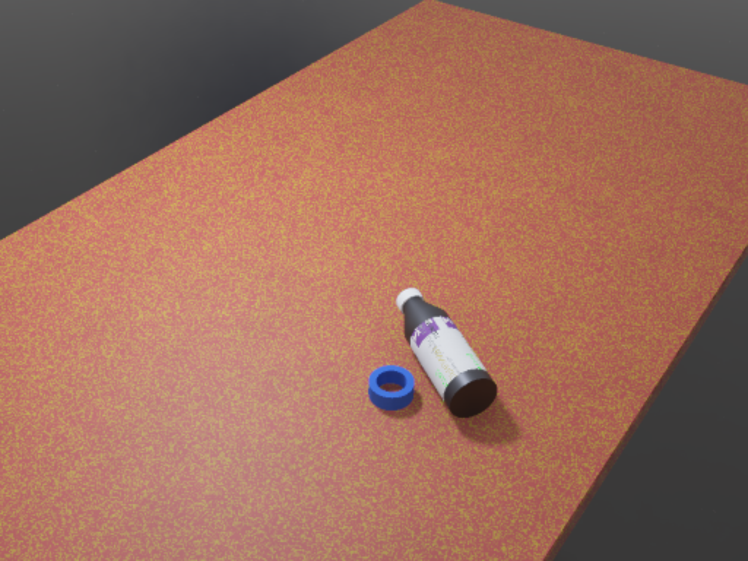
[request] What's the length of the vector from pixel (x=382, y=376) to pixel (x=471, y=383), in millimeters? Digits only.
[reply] 105
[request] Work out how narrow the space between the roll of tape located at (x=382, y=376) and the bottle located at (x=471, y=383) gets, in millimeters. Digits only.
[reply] 15
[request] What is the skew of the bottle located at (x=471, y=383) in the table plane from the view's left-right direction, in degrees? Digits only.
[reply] 69
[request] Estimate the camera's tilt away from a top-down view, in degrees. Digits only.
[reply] 52
